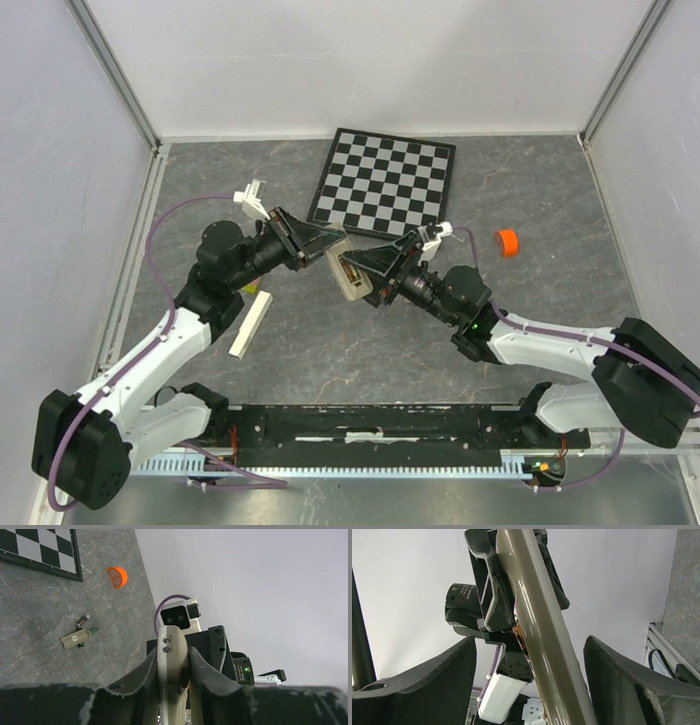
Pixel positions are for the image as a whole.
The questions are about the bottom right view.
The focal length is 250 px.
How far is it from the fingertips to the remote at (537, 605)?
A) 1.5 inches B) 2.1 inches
A)
